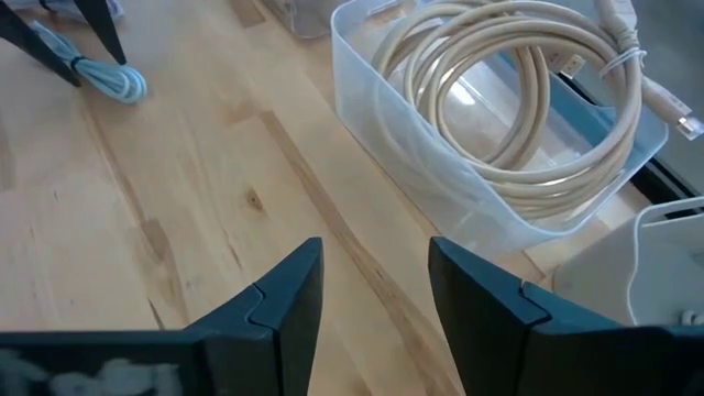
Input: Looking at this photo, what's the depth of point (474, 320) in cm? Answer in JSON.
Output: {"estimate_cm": 7.8}
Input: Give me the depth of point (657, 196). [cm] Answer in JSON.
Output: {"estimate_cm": 28.6}
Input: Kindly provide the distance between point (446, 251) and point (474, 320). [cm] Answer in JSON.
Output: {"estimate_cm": 2.1}
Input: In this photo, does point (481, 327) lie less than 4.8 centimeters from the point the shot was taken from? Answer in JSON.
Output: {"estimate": false}
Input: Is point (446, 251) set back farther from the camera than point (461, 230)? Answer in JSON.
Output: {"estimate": false}
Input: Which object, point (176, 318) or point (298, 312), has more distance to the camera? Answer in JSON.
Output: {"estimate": "point (176, 318)"}
